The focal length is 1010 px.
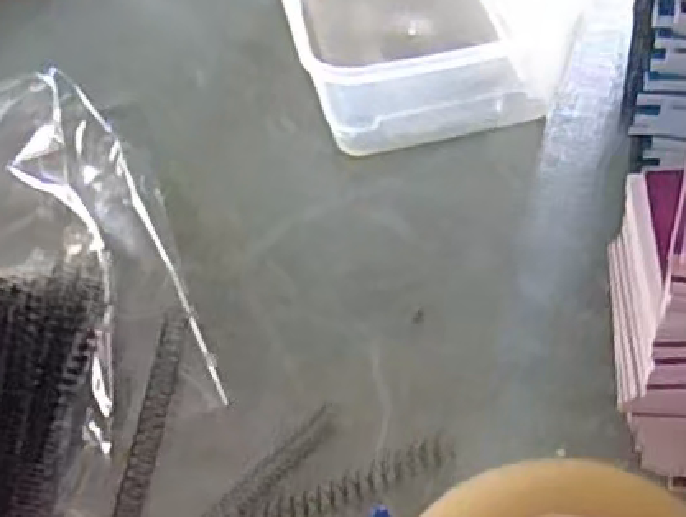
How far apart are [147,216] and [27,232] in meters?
0.071

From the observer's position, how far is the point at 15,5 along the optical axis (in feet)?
2.512

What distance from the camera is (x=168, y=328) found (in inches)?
20.34

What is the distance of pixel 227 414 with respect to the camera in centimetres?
48.2

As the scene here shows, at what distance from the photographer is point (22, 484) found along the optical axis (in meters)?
0.445

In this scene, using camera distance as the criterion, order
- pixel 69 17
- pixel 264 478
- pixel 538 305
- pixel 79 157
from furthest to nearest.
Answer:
pixel 69 17 → pixel 79 157 → pixel 538 305 → pixel 264 478

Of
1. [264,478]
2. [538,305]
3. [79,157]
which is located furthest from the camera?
[79,157]

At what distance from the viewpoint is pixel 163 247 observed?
56.1 cm

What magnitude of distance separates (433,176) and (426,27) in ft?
0.462

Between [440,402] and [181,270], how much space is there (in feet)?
0.547

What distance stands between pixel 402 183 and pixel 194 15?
0.763ft

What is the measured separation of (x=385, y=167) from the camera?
1.936 ft

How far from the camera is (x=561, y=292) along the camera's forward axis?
0.517 m

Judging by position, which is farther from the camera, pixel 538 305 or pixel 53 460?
pixel 538 305

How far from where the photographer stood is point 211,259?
0.557 m

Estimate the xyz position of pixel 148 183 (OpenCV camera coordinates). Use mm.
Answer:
(-113, -43, 599)

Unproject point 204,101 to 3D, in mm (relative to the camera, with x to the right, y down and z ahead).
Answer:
(-87, -98, 650)

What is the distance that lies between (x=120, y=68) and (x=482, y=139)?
9.81 inches

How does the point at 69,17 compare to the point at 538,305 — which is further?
the point at 69,17

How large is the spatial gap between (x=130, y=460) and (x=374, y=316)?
0.462ft

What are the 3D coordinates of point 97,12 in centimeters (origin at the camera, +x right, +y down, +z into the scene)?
(-17.4, -17.3, 74.2)

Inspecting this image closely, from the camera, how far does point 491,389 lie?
0.474 meters
